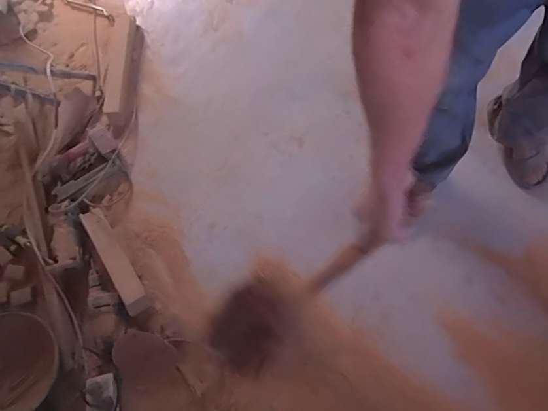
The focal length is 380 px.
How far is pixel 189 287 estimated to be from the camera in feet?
3.425

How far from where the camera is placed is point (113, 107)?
1279 mm

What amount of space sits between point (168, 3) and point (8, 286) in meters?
1.095

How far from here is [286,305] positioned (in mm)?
997

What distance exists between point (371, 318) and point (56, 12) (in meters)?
1.554

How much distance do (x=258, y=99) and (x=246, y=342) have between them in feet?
2.520

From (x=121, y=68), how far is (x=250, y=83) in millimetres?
466

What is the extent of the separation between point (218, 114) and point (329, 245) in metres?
0.581

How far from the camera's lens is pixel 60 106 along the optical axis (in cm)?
123.6

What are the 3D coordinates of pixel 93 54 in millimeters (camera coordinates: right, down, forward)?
(-655, -546, 1383)

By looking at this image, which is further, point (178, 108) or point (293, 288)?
point (178, 108)

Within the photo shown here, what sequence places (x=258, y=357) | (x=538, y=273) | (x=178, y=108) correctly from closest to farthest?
(x=258, y=357), (x=538, y=273), (x=178, y=108)

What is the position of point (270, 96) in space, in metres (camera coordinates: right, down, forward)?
(-0.012, -0.365, 1.278)

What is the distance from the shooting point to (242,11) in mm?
1388

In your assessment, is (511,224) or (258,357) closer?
(258,357)

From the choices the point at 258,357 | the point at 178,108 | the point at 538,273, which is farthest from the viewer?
the point at 178,108

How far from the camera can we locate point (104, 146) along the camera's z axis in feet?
3.869

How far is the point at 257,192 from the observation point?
1.149m

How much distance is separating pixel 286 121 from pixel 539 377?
1.006m

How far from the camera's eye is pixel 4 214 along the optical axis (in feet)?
4.094

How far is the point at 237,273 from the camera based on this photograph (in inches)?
40.88

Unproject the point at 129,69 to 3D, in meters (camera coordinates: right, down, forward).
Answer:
(-0.512, -0.479, 1.348)

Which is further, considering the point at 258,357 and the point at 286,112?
the point at 286,112
